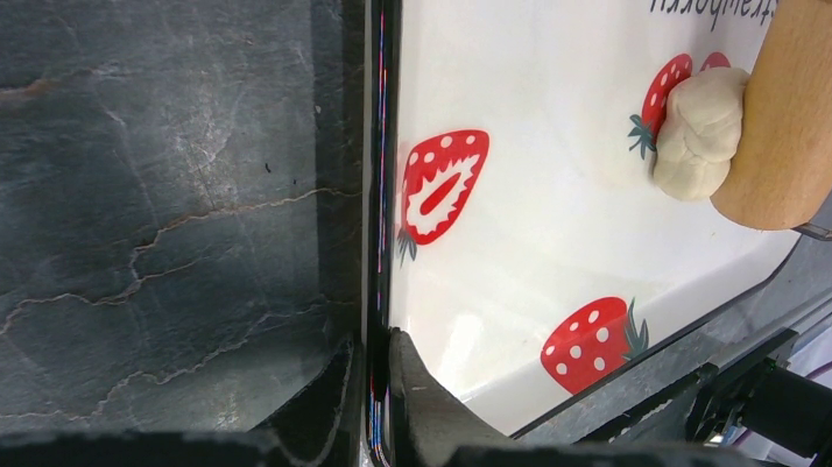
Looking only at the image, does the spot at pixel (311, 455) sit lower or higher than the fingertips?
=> Lower
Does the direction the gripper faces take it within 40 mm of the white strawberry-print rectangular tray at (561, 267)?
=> No
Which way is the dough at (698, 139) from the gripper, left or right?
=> right
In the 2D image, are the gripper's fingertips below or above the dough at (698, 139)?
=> Below
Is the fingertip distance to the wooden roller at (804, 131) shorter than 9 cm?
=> No
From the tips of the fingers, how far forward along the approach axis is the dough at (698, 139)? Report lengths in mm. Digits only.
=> 82
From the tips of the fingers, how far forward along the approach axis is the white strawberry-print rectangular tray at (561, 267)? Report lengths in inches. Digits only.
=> 2.0
